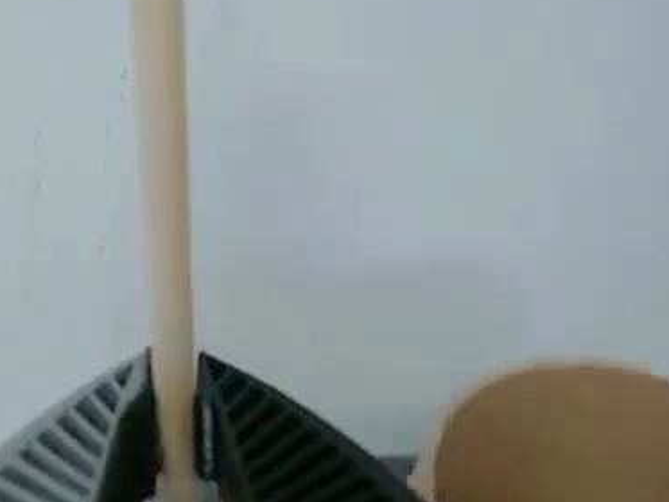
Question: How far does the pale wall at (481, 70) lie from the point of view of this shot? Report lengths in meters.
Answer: 0.272 m

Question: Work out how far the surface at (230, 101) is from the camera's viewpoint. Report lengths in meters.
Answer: 0.263 m

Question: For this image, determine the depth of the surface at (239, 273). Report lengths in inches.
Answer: 12.5 in

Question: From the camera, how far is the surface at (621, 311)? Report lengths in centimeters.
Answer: 36.6 cm

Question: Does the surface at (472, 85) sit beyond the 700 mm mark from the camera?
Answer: no

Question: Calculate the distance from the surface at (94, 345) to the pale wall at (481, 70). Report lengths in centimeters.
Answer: 18.5 cm

